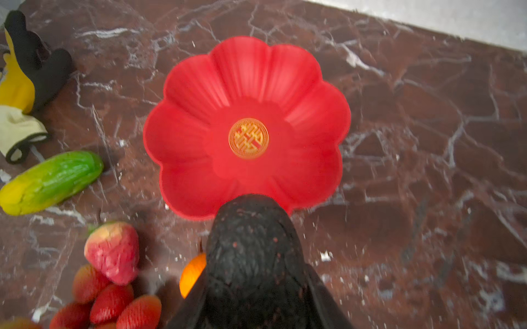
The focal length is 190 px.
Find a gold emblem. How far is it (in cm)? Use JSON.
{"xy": [248, 138], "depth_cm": 27.9}
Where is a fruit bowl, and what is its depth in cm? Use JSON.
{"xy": [199, 114], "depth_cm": 28.0}
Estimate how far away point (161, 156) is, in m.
0.231
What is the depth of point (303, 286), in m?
0.072
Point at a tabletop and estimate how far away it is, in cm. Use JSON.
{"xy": [427, 142], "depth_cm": 26.8}
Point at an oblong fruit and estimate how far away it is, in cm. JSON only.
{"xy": [54, 182], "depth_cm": 23.8}
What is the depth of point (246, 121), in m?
0.286
